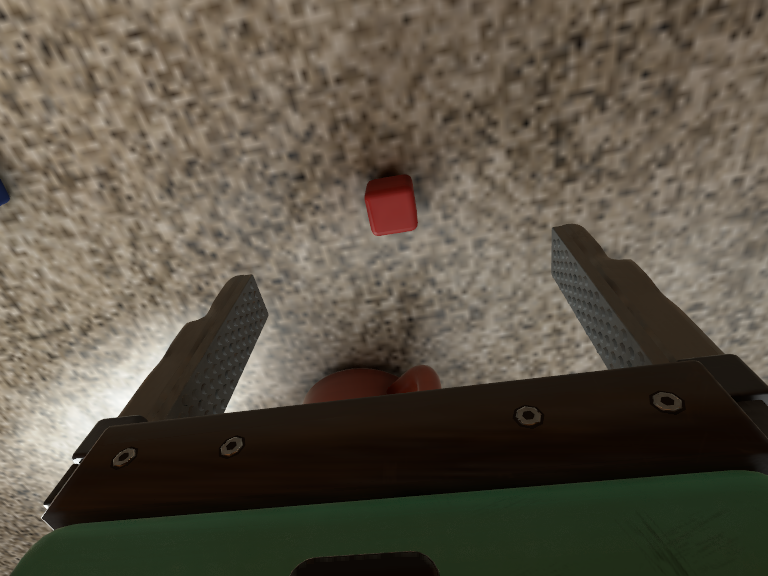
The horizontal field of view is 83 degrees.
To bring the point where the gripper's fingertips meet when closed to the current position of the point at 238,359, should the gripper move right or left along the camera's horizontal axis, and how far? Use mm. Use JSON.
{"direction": "left", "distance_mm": 54}

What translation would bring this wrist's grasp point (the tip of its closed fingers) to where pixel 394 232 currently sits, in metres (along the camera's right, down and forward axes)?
(-0.002, -0.018, 0.017)

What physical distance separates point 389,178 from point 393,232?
2.3 centimetres

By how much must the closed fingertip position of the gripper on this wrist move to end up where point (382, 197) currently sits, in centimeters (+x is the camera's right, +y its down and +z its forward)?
(-0.7, -3.1, 0.9)

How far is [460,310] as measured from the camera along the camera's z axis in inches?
8.85

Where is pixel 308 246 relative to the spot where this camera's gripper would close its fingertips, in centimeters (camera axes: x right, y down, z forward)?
(-4.2, -1.5, 4.4)

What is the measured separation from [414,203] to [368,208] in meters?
0.019

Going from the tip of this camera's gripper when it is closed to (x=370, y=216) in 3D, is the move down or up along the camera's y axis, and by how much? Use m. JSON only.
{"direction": "up", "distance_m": 0.024}

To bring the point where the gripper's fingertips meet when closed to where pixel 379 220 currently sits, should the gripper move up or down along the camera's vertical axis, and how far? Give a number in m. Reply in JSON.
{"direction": "up", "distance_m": 0.022}

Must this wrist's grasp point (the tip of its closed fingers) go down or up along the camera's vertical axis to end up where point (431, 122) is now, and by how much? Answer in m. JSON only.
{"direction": "up", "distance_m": 0.062}

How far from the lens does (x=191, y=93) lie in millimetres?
174

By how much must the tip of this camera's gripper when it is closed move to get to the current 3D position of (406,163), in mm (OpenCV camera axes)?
(4, -48, 21)

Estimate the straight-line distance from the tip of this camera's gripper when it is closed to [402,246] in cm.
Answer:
4.5

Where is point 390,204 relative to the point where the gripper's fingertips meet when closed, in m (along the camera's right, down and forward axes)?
(-0.003, -0.028, 0.010)

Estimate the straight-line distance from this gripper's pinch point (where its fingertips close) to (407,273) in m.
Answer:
0.050

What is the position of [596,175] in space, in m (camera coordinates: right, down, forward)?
(0.091, -0.048, 0.186)

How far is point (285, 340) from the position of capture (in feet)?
0.785

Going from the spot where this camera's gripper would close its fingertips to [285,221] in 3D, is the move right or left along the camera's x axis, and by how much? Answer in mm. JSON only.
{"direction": "left", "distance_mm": 52}

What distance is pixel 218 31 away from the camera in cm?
16.2
